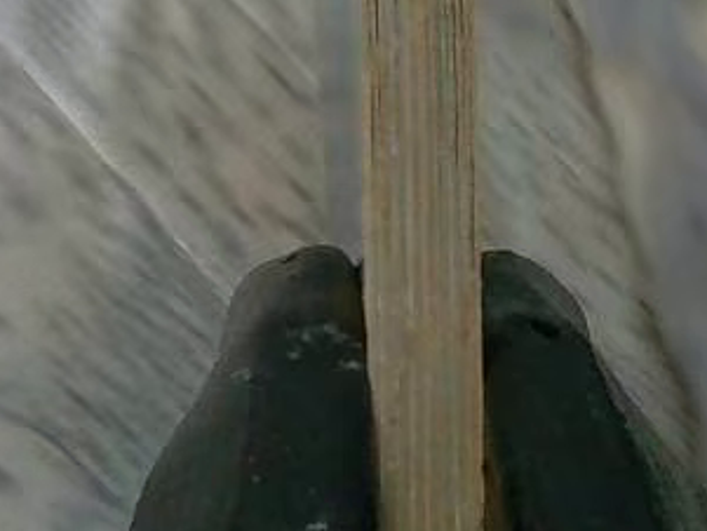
What distance separates the spot at (259, 217) from the spot at (663, 407)?
A) 31.0 centimeters
B) 15.3 centimeters
C) 7.5 centimeters
D) 3.7 centimeters
Answer: B
Which lies at a shorter distance from the camera: the spot at (515, 186) or the spot at (36, 525)?
A) the spot at (36, 525)
B) the spot at (515, 186)
Answer: A
Which one is more distant from the lens: the spot at (182, 219) or the spot at (614, 172)?
A) the spot at (614, 172)
B) the spot at (182, 219)
Answer: A
Distance of the spot at (663, 407) from the lens?
A) 32.7 centimeters
B) 10.8 centimeters
C) 18.8 centimeters
D) 6.2 centimeters
Answer: A
quick q: the spot at (259, 217) under 69 centimeters from the cam?
A) No
B) Yes
Answer: B
What's the z-distance of the spot at (313, 210) from the camera?
A) 29.8 centimeters
B) 14.2 centimeters
Answer: A
